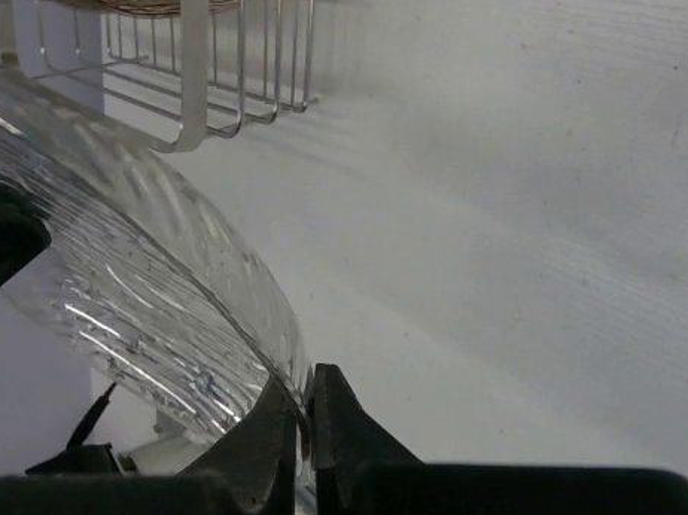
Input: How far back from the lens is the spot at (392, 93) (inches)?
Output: about 12.8in
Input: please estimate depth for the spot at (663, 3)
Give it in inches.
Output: about 8.9in
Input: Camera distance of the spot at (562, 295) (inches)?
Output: about 10.7in
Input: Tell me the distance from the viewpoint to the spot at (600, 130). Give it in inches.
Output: about 9.8in
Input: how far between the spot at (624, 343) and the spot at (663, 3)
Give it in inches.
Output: about 5.3in
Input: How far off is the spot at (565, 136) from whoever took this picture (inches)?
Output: about 10.2in
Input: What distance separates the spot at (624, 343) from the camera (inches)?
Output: about 10.1in
